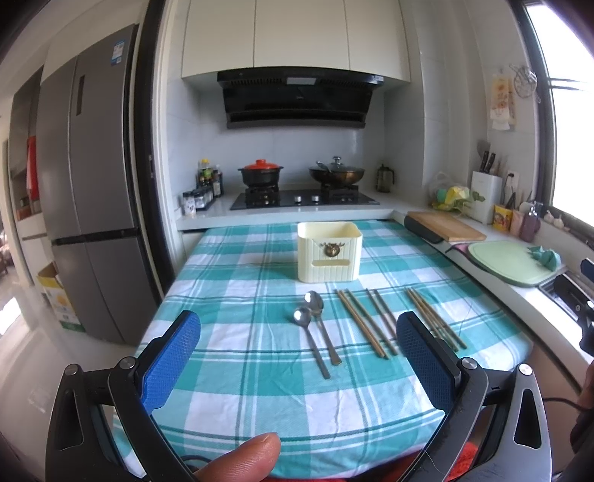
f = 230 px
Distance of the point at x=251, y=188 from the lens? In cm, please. In this image, the depth of the point at x=251, y=188 is roughly 122.4 cm.
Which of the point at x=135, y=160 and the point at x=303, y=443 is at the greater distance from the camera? Ranking the point at x=135, y=160 and the point at x=303, y=443 by depth, the farther comes out as the point at x=135, y=160.
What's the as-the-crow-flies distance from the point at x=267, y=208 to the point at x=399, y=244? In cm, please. The straight-line distance between the point at x=267, y=208 and the point at x=399, y=244 is 62.0 cm.
